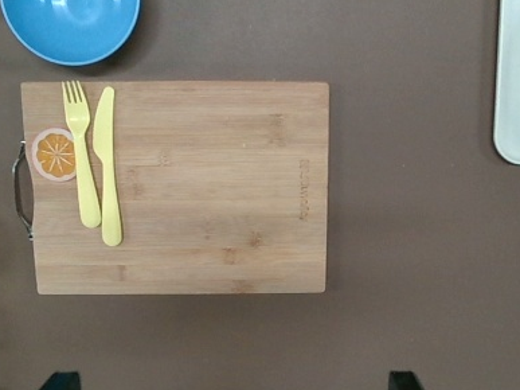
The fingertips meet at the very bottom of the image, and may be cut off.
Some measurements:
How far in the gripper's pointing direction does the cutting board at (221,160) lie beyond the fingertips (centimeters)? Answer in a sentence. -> The remaining forward travel before the fingers are even with the cutting board at (221,160) is 41.1 cm.
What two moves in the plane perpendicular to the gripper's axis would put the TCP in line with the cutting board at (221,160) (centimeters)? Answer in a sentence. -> Aligning the claw with the cutting board at (221,160) in the gripper's own frame takes 4.3 cm to the left and 5.4 cm up.
